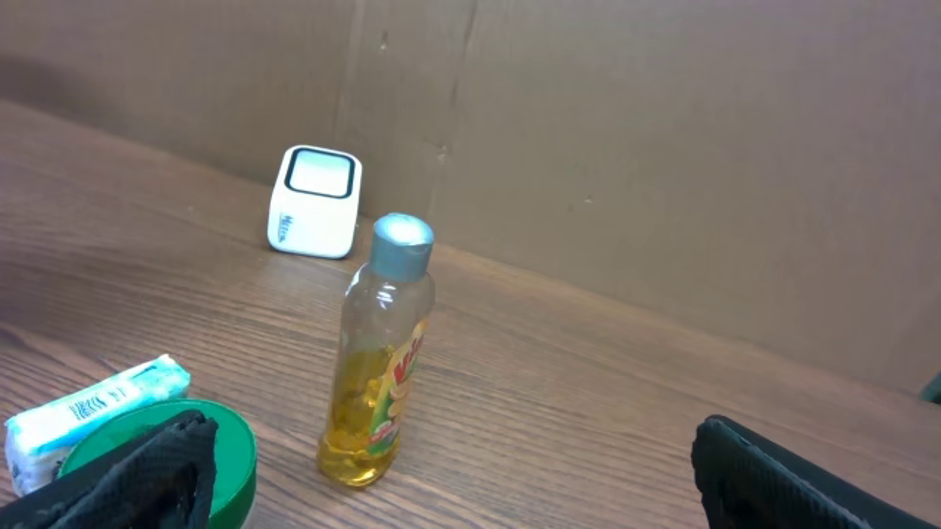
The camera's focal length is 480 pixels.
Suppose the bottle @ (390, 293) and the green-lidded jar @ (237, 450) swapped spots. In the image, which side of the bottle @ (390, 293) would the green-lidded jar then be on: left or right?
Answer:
Right
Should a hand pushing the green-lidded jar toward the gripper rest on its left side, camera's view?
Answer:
Yes
